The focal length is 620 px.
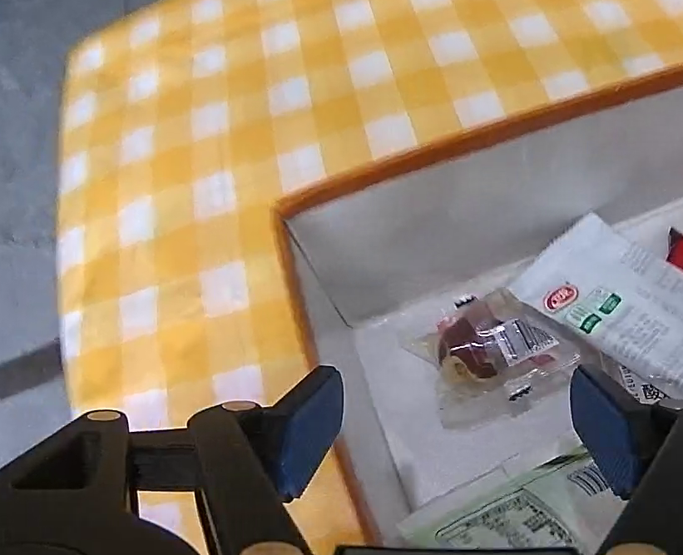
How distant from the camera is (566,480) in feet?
0.623

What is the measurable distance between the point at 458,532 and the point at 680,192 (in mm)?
205

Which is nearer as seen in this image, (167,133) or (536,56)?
(536,56)

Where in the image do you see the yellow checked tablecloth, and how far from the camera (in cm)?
[369,7], 40.8 cm

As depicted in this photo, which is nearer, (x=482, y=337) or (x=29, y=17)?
(x=482, y=337)

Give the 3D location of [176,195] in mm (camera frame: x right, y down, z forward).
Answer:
(-102, -48, 370)

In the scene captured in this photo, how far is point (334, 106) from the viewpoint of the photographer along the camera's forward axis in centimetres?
37.2

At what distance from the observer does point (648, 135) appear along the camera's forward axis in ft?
0.747

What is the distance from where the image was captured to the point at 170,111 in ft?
1.330

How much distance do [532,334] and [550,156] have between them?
0.071 metres

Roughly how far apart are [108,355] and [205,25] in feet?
0.844

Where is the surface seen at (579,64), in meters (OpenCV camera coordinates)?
(0.143, -0.131, 0.345)

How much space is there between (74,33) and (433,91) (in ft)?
3.736

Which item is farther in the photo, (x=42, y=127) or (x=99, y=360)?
(x=42, y=127)

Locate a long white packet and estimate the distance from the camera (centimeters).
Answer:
(662,319), 22.5 centimeters

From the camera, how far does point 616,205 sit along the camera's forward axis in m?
0.272

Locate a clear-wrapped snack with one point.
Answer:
(496, 354)

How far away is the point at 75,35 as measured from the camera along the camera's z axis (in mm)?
1193

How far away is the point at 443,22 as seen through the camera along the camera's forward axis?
38.5 cm

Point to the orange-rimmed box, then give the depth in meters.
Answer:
(561,112), 0.204 meters

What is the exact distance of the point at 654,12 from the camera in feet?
1.154
